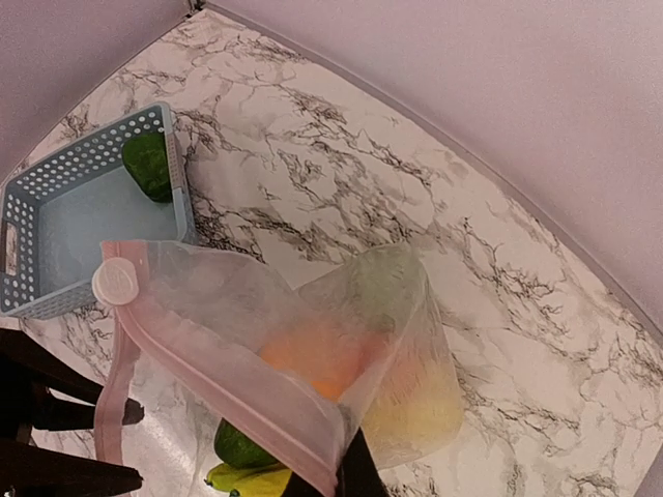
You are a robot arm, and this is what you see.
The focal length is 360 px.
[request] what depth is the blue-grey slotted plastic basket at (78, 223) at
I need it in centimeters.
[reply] 43.5 cm
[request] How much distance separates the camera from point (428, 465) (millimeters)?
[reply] 324 mm
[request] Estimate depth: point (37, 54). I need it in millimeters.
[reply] 447 mm
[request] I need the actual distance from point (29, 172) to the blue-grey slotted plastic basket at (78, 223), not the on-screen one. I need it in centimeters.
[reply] 10.9 cm
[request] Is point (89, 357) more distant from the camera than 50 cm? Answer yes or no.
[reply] no
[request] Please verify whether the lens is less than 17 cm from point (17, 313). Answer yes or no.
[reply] no
